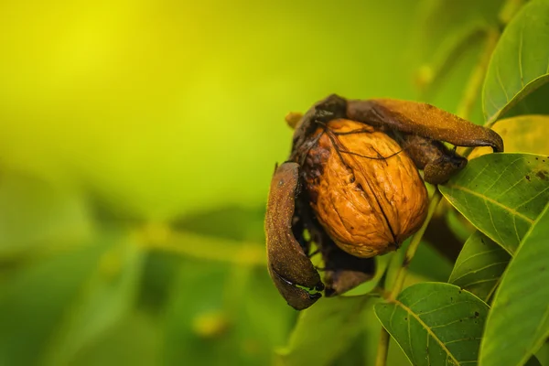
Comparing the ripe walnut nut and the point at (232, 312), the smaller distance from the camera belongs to the ripe walnut nut.
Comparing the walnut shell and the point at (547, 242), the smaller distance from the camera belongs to the point at (547, 242).
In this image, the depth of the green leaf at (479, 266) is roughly 23.4 cm.
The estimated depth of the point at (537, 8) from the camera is 25.1 cm.
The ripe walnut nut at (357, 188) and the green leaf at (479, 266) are 4.0 cm apart.
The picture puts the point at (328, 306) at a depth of 24.6 cm.
